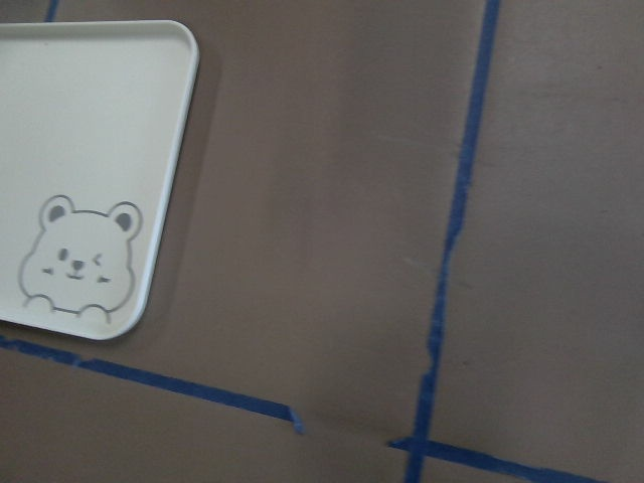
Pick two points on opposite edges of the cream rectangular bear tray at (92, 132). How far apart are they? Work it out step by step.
True size ≈ 28.2 cm
Opposite edges: (99, 22), (99, 339)
Size in the image = 339 − 22 = 317 px
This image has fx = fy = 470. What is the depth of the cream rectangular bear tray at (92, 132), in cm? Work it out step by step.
Distance from the camera = focal length × true size / size in the image = 470 × 28.2 / 317 = 41.8 cm
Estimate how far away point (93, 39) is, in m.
0.425
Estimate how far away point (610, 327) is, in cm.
28.7
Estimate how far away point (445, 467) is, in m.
0.294
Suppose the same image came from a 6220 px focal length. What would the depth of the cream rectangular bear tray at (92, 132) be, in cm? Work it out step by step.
Distance from the camera = focal length × true size / size in the image = 6220 × 28.2 / 317 = 553.3 cm
